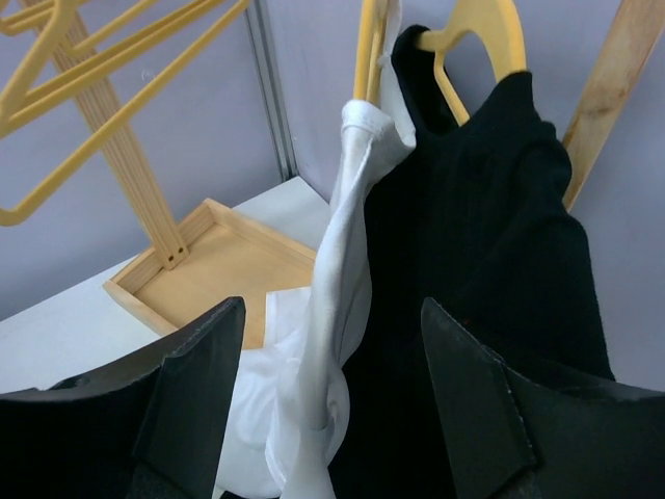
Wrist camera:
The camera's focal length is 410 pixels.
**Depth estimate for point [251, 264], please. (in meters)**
About 0.708 meters.

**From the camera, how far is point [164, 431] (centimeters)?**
About 8.1 centimeters.

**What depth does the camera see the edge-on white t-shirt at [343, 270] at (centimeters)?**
About 16.4 centimeters.

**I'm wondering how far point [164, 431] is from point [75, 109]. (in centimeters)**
About 66.2 centimeters.

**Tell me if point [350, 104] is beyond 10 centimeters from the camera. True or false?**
True.

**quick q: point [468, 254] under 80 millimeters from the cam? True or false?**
False.

